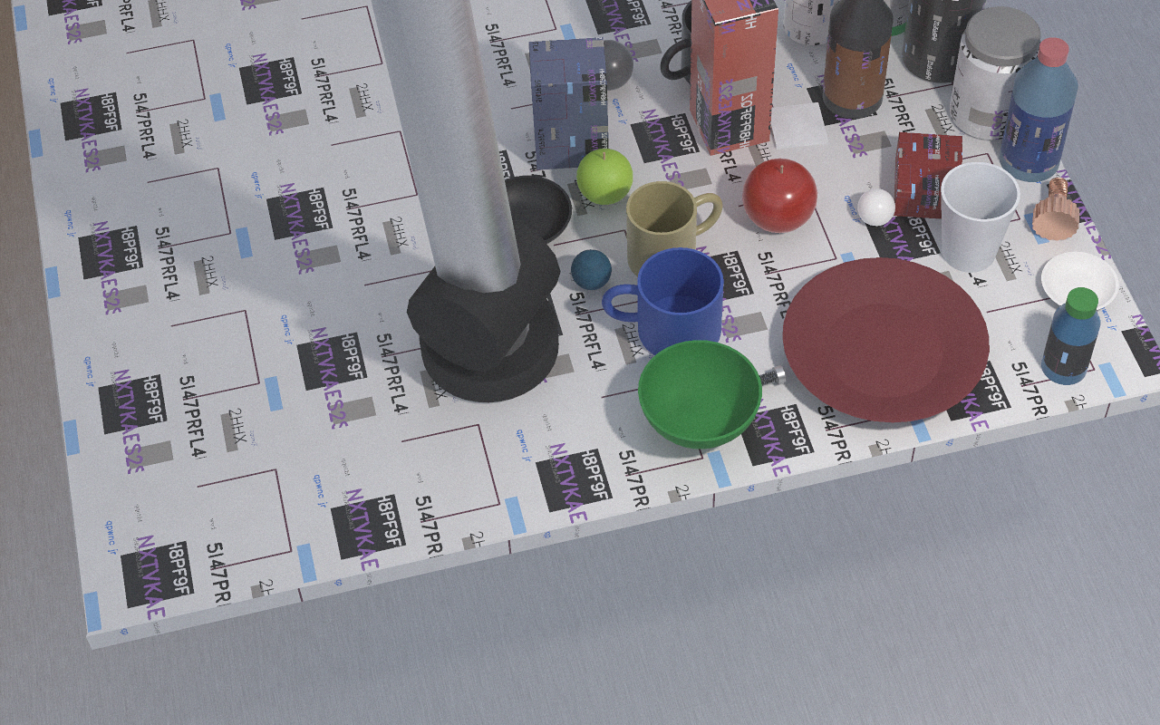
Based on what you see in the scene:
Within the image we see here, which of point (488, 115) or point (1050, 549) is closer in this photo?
point (488, 115)

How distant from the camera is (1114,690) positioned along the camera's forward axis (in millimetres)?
2541

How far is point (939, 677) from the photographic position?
2.558 m

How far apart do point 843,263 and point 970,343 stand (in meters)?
0.158

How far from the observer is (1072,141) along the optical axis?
3.078 meters

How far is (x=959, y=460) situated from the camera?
9.014ft

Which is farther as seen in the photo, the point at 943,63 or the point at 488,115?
the point at 943,63

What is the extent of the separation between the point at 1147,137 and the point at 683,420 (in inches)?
52.94

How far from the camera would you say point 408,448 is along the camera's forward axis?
2.036m

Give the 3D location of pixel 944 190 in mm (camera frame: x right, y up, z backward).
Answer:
(376, 177, -2098)

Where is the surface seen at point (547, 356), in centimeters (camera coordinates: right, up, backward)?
(-3.3, 0.6, -205.8)

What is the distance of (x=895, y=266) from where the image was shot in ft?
6.973

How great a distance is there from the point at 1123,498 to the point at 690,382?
0.902 metres

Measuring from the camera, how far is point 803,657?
2580mm

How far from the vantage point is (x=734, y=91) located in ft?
7.147

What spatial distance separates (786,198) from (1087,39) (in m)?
1.268

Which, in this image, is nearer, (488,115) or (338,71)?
(488,115)

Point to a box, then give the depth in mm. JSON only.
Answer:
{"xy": [923, 172], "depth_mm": 2176}

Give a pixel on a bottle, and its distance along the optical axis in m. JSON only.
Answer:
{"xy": [1039, 114], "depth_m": 2.131}
